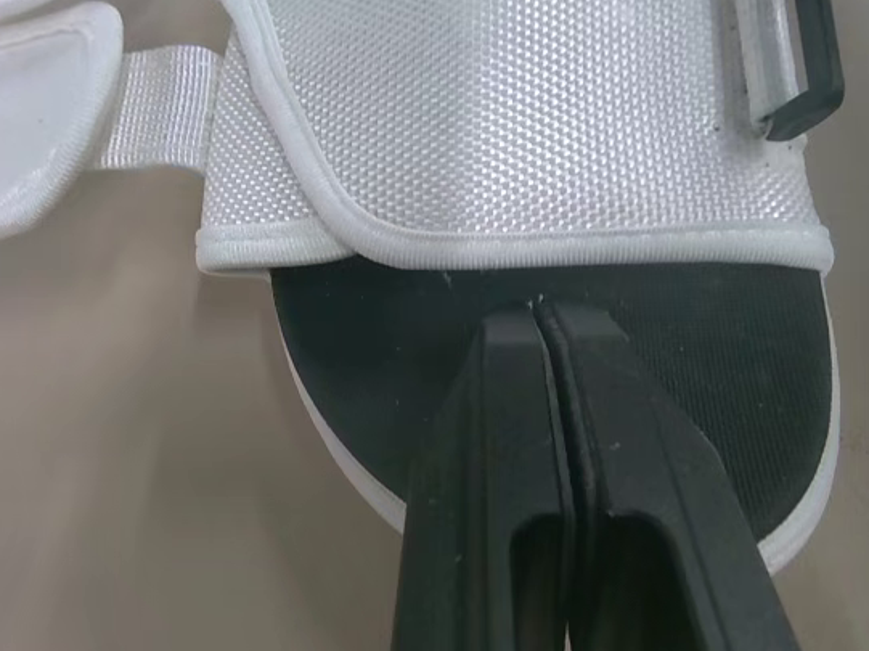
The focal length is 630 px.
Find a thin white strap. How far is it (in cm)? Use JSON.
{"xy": [763, 29], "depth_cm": 10.0}
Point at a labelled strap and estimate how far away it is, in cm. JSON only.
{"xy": [167, 85], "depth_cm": 11.4}
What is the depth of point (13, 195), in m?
0.111
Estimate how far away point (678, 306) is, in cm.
10.4
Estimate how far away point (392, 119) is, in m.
0.103
